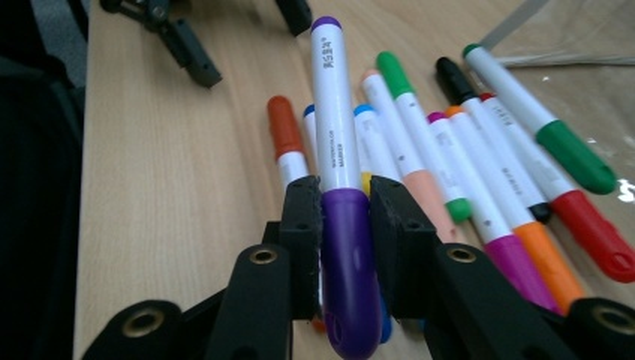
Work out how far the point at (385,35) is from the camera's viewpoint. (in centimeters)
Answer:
27.3 cm.
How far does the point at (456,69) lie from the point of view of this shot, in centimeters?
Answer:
23.2 cm.
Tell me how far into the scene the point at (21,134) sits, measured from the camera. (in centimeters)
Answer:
20.2 cm.
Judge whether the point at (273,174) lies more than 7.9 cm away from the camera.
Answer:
Yes.
